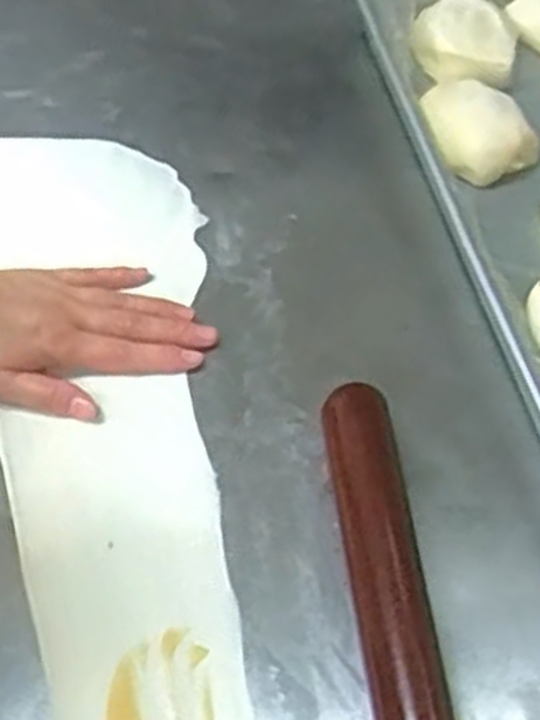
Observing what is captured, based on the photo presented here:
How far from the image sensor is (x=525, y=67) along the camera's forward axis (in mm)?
772

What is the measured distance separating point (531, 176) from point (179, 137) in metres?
0.255

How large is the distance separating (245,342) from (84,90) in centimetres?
26.8

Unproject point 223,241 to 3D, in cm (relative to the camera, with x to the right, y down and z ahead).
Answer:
(-3.1, -7.7, 64.5)

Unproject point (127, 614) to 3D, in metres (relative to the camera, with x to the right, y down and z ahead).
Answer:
(-0.073, 0.131, 0.481)

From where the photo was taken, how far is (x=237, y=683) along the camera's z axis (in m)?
0.467

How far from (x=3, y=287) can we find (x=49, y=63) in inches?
10.06

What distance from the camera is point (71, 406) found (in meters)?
0.549

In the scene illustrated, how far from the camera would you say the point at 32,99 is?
28.65 inches

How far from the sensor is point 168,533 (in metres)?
0.512

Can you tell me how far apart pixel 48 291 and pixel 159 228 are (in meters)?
0.109

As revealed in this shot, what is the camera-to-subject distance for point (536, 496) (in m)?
0.545

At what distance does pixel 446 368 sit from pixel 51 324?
0.247 meters

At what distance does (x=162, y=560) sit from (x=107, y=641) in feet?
0.171

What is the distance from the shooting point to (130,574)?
496 millimetres

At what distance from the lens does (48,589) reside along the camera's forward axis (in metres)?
0.494

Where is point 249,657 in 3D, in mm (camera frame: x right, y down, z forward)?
(-11, 153, 474)

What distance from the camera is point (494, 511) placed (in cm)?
55.0
